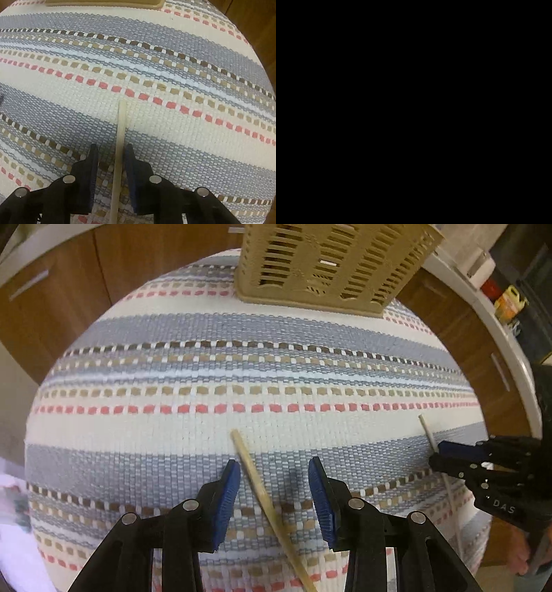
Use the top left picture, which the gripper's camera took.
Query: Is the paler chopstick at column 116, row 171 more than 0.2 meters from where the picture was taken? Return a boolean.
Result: false
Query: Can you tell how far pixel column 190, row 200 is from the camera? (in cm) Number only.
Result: 7.1
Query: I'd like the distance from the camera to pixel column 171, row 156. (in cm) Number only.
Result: 13.2
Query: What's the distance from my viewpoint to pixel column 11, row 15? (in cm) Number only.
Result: 18.1
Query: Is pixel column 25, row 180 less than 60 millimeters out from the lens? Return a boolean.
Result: false
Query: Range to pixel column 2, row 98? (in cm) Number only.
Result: 14.1
